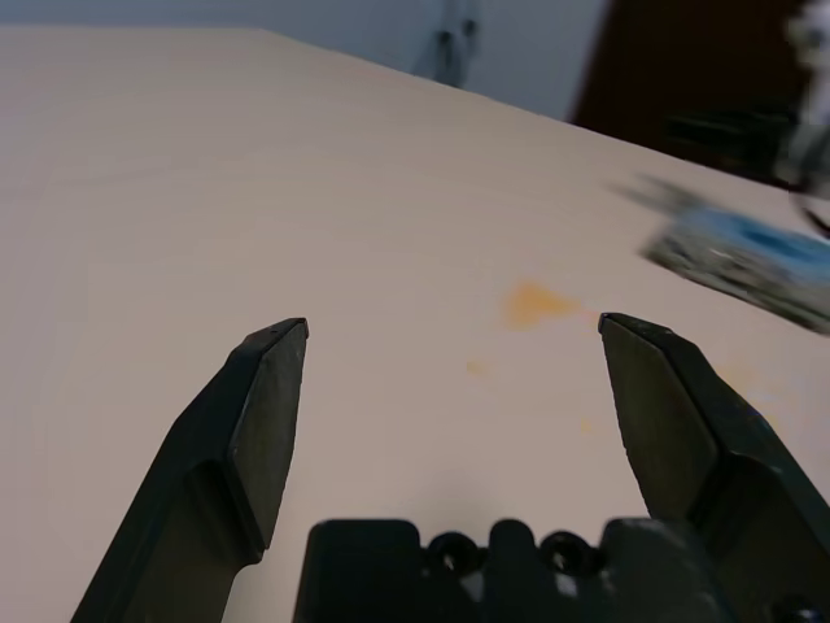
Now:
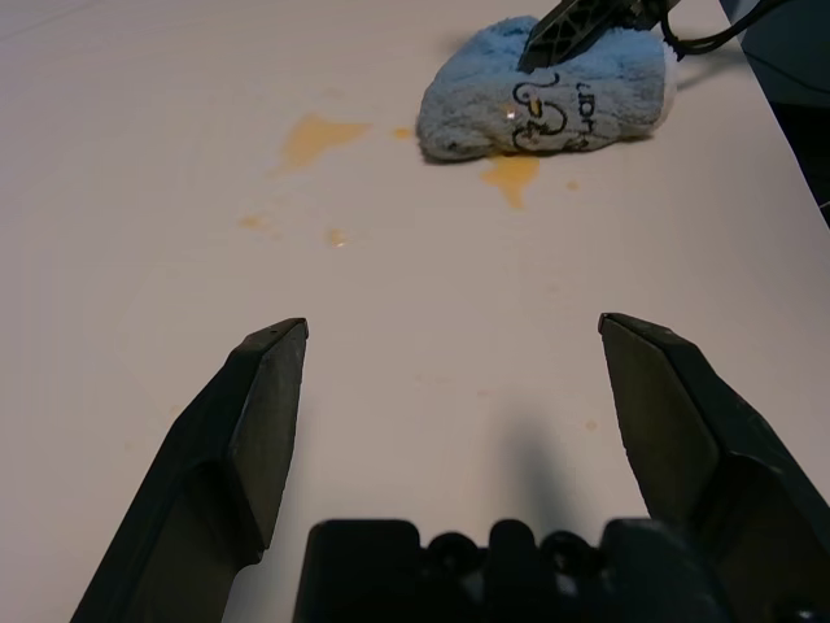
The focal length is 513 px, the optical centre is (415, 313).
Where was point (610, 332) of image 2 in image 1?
on the gripper
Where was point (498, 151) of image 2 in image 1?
hidden
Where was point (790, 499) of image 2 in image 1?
on the gripper
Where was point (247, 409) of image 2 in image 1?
on the gripper
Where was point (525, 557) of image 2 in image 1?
on the gripper
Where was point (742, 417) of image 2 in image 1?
on the gripper
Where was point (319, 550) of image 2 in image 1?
on the gripper
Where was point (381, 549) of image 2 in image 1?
on the gripper
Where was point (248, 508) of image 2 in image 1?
on the gripper
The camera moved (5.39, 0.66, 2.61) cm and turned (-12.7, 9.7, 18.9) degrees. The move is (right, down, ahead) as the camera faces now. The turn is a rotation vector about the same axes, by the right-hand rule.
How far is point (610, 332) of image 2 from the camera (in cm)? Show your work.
In image 1: it moves with the camera, so can't triangulate
Depth: about 12.3 cm
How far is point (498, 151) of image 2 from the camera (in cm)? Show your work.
In image 1: hidden, so can't triangulate
Depth: about 29.6 cm
